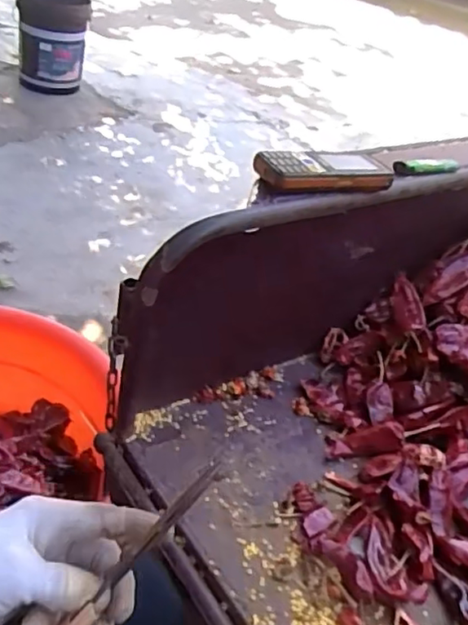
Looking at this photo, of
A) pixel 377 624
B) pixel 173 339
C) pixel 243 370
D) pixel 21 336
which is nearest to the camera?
pixel 377 624

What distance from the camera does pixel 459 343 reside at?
69.3 centimetres

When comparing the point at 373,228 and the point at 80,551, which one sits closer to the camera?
the point at 80,551

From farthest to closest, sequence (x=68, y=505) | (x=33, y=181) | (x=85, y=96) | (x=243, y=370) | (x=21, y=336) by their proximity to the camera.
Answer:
(x=85, y=96) > (x=33, y=181) > (x=21, y=336) > (x=243, y=370) > (x=68, y=505)

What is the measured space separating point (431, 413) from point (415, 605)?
200 mm

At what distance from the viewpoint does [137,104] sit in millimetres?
2492

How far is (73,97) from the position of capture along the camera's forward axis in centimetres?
245.8

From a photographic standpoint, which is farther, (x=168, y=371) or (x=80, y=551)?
(x=168, y=371)

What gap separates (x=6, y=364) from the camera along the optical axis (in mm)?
1036

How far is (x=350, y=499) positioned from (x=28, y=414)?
0.627 m

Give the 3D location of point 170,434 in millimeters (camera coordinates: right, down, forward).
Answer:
(-64, 120, 597)

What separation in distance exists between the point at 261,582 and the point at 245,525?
5.2 centimetres

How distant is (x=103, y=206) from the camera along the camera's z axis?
1817 millimetres

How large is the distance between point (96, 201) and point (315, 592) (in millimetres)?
1535

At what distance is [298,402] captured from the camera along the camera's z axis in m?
0.670

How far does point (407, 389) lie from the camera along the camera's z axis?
2.227 ft

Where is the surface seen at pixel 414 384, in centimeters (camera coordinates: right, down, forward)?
(19.4, 7.7, 67.6)

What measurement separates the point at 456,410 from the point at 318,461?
164 millimetres

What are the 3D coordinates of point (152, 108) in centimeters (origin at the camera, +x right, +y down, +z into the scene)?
(-35.4, -88.7, 256.3)

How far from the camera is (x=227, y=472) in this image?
574mm

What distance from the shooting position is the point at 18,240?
1573mm

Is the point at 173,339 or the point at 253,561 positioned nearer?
the point at 253,561

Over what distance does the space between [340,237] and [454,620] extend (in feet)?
1.177
